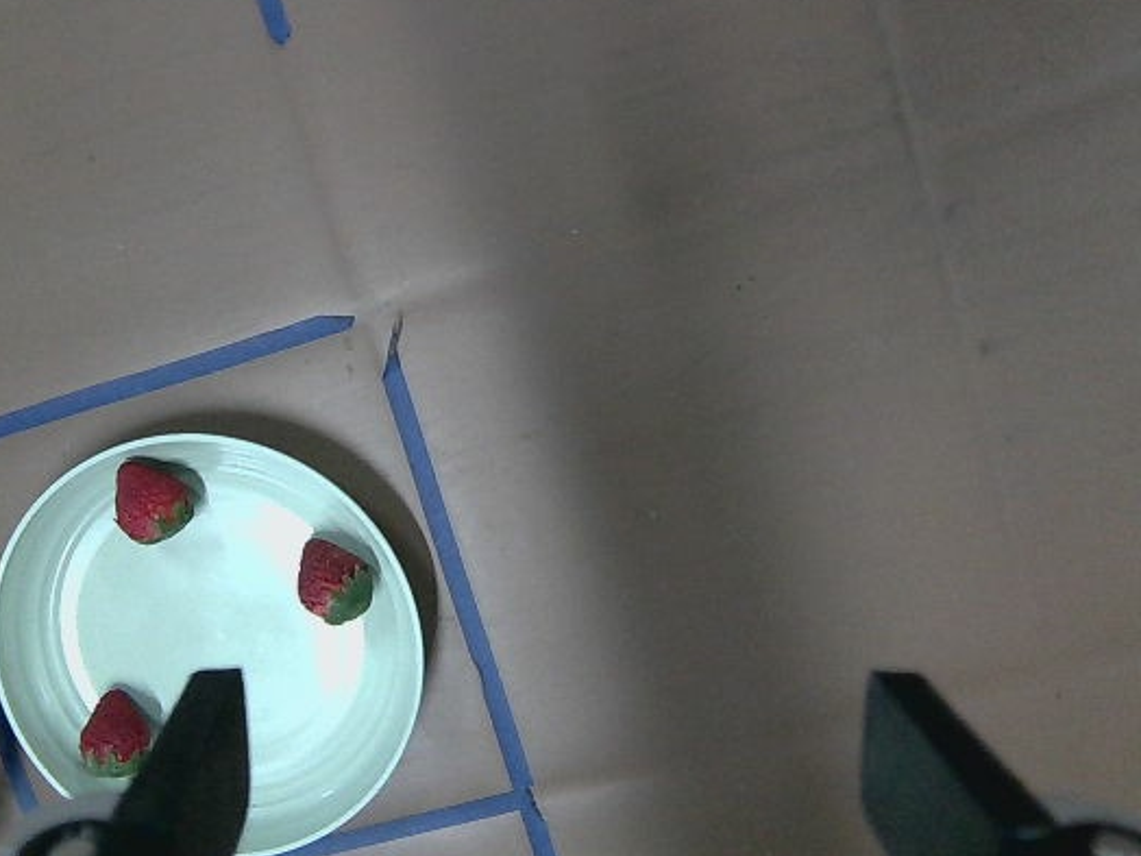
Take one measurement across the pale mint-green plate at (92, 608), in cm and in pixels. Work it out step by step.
Actual size ≈ 19.4 cm
Edges: (1, 562), (417, 711)
Apparent size = √((417 − 1)² + (711 − 562)²) = 442 px
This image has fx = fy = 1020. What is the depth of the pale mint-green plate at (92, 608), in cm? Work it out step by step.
Depth = focal length × actual size / apparent size = 1020 × 19.4 / 442 = 44.8 cm
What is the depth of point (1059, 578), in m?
0.439
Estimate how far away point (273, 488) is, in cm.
44.7
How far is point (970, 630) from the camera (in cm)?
44.6
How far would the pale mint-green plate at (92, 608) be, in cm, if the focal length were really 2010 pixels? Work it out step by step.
Depth = focal length × actual size / apparent size = 2010 × 19.4 / 442 = 88.2 cm
